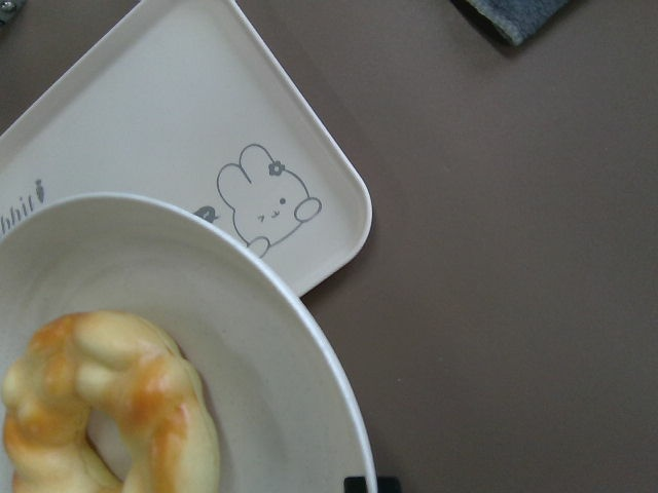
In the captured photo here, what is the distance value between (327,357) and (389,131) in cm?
16.3

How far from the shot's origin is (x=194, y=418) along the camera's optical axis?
0.189 metres

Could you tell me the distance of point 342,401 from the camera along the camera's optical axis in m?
0.163

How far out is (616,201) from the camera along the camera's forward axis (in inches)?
9.87

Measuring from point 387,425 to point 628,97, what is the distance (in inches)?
8.82

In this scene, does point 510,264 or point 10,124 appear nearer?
point 510,264

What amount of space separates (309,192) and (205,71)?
0.368 feet

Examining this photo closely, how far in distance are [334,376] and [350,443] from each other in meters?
0.024

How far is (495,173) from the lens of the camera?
267mm

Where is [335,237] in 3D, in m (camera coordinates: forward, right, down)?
(0.289, 0.003, -0.004)

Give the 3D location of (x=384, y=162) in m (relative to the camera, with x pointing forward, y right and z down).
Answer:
(0.284, 0.032, -0.049)

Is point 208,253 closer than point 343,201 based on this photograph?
Yes

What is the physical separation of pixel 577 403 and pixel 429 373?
7.8 cm

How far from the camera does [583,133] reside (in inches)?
10.08

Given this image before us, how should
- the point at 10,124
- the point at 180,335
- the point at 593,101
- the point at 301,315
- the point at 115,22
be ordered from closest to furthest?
the point at 301,315, the point at 180,335, the point at 593,101, the point at 115,22, the point at 10,124

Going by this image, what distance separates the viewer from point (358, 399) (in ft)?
0.929

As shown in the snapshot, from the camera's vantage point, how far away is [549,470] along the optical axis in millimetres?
254

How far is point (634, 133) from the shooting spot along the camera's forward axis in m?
0.249

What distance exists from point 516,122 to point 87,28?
30.6 centimetres

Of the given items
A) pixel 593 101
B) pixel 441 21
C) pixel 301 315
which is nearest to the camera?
pixel 301 315

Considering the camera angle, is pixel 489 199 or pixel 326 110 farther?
pixel 326 110

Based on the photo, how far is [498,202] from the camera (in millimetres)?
266

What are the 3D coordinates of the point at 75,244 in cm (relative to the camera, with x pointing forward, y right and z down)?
(20.5, -11.0, 0.0)
